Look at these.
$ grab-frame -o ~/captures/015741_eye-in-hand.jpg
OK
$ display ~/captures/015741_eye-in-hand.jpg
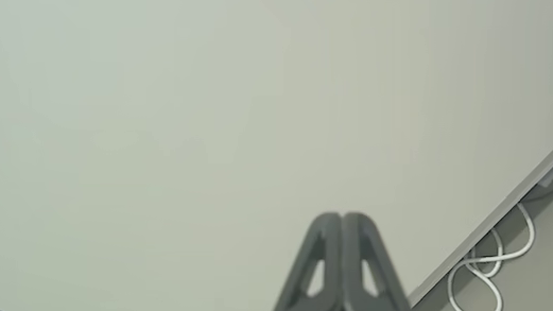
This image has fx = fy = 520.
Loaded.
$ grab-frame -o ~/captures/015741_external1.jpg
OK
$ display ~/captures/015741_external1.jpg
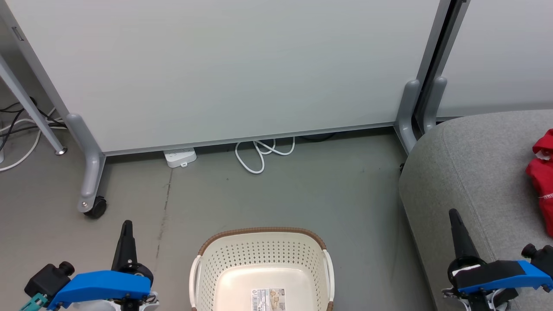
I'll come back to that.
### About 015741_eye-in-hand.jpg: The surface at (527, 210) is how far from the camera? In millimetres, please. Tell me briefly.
Estimated at 807 mm.

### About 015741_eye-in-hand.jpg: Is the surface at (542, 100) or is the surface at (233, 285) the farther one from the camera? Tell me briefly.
It would be the surface at (233, 285).

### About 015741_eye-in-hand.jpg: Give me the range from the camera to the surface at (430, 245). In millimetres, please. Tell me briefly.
About 793 mm.

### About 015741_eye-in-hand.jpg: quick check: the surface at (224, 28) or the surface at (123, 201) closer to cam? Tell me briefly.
The surface at (224, 28), by the look of it.

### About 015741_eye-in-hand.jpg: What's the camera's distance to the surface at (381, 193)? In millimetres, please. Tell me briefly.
Maybe 757 mm.

